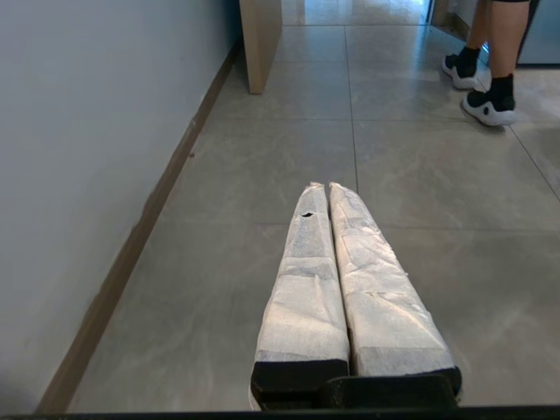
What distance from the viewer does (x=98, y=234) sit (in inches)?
33.84

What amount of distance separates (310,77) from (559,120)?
106.5 cm

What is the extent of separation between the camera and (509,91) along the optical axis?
1.364 metres

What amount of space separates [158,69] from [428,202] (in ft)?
2.938

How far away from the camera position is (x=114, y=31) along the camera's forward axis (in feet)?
2.945

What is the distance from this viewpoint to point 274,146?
140.0 cm

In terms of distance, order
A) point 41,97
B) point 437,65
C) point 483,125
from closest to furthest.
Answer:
point 41,97 → point 483,125 → point 437,65

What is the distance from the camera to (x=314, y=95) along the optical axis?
169.1cm

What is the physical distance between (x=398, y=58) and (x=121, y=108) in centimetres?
154.7

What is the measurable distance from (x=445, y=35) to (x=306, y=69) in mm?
962

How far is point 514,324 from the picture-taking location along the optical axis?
820mm

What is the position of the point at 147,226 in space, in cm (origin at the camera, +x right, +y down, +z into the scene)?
(-36.6, 4.7, 107.0)

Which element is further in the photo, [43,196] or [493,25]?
[493,25]

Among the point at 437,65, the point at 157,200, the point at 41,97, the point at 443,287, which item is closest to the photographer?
the point at 41,97

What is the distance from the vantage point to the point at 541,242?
993mm

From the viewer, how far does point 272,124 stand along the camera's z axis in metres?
1.518

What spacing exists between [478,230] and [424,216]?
0.476 ft

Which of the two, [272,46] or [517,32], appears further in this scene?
[272,46]

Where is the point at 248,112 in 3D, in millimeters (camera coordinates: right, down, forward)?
(-130, -406, 1601)

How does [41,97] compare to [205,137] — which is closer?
[41,97]

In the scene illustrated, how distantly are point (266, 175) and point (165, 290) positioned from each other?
514 millimetres

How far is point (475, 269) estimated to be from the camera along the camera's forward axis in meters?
0.938

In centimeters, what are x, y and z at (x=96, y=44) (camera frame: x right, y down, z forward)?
(-39.3, -35.4, 83.2)
